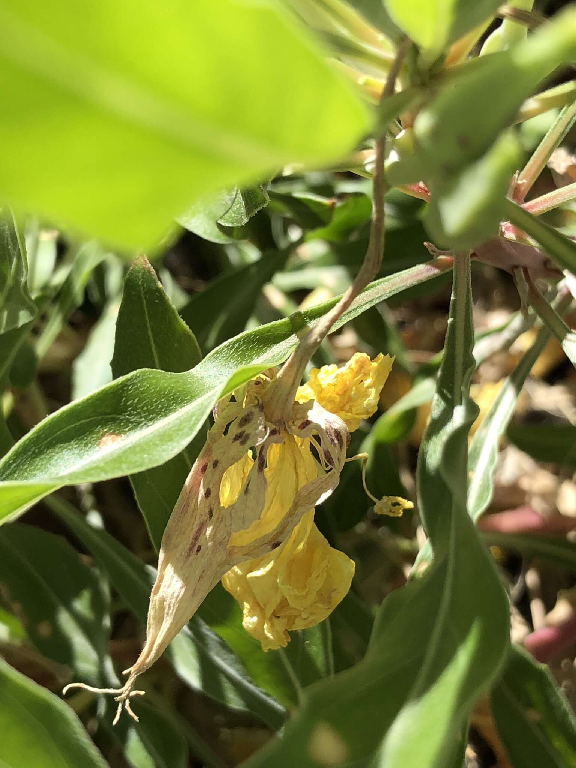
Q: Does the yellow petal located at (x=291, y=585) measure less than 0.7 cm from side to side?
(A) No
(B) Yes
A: (A) No
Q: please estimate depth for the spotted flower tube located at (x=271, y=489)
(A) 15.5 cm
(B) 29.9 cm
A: (A) 15.5 cm
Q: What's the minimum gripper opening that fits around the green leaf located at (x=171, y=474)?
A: 1.3 cm
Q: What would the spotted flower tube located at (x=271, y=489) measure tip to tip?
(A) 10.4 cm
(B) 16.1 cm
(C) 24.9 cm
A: (A) 10.4 cm
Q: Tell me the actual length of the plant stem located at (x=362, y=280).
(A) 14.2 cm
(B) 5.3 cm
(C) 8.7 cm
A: (B) 5.3 cm
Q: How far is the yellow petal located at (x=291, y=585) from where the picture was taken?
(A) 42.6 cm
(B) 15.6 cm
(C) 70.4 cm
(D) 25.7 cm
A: (B) 15.6 cm
